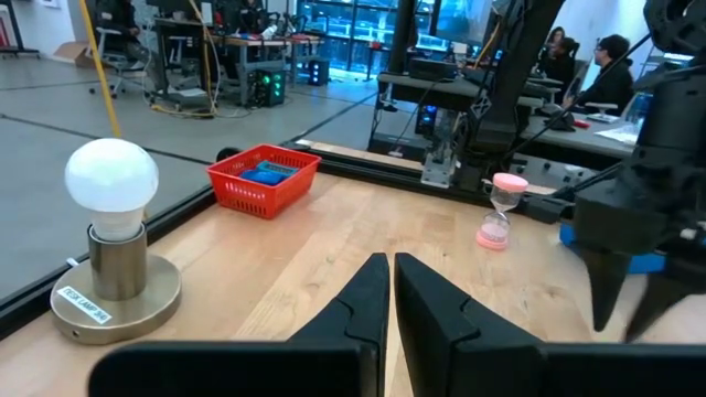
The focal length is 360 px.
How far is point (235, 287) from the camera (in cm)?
36.5
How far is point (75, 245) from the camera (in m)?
1.73
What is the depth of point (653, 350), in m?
0.04
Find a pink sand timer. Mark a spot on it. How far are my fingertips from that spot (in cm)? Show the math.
Where the fingertips would meet: pixel (389, 264), depth ≈ 11.0 cm
Pink sand timer: pixel (509, 183), depth ≈ 46.2 cm
Ahead = object depth - fingertip depth = 46.2 - 11.0 = 35.2 cm
Right of the fingertips ≈ 18.8 cm
Down from the fingertips ≈ -4.3 cm
Distance = √(ahead² + right² + down²) = √(35.2² + 18.8² + (-4.3)²) = 40.1 cm
